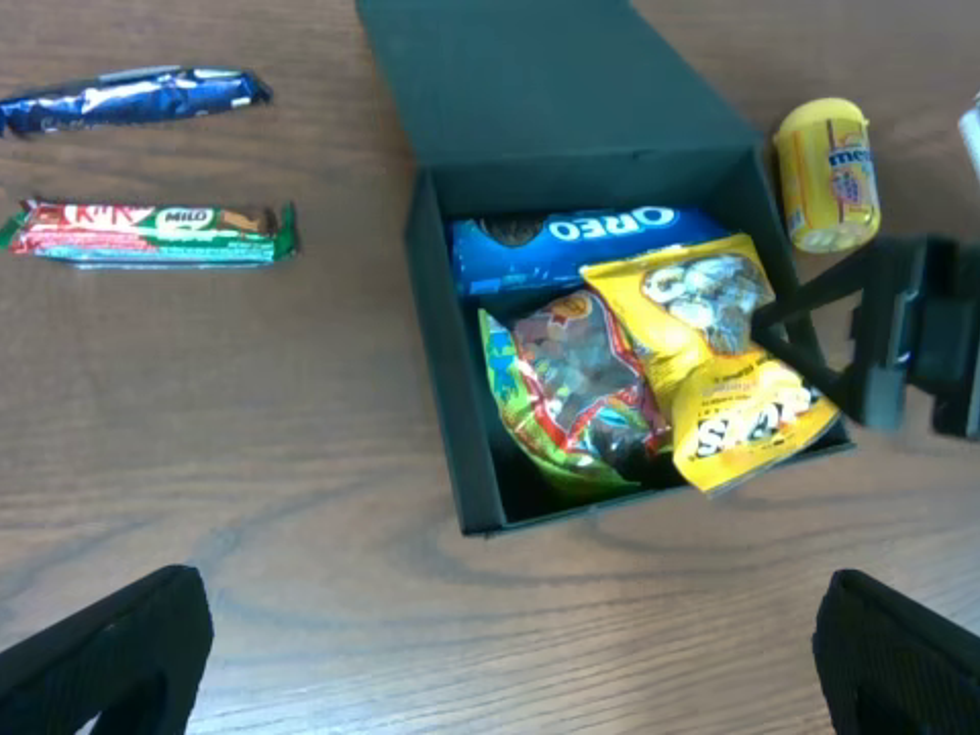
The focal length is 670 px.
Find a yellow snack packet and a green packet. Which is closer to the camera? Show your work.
Yellow snack packet: at (680, 292), depth ≈ 36.6 cm
Green packet: at (96, 235), depth ≈ 33.2 cm
Comparison: 33.2 < 36.6
Closer to the camera: green packet
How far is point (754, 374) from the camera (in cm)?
33.8
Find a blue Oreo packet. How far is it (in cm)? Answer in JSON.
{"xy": [517, 254], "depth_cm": 36.4}
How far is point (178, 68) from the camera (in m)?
0.363
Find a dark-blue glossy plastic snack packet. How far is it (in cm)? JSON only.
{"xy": [160, 92], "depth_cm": 36.0}
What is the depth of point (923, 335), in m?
0.223
